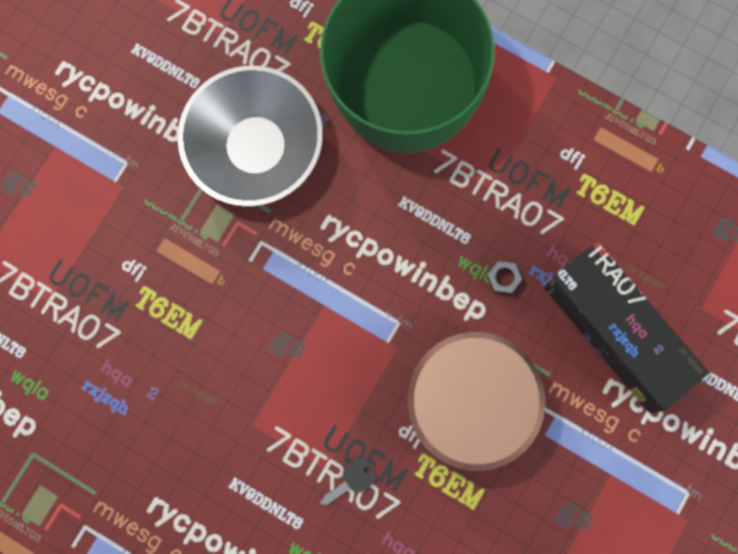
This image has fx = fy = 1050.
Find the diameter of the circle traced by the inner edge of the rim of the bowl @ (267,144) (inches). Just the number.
3
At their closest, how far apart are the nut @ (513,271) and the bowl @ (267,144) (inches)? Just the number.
5
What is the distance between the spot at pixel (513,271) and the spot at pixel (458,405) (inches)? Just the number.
4
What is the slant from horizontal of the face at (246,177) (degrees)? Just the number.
42
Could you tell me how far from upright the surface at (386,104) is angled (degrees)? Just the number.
90
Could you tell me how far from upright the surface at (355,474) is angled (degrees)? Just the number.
90
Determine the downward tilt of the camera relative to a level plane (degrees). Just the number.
81
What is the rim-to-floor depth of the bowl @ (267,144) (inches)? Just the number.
1
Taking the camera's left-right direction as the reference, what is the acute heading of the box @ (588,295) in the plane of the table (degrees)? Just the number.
51
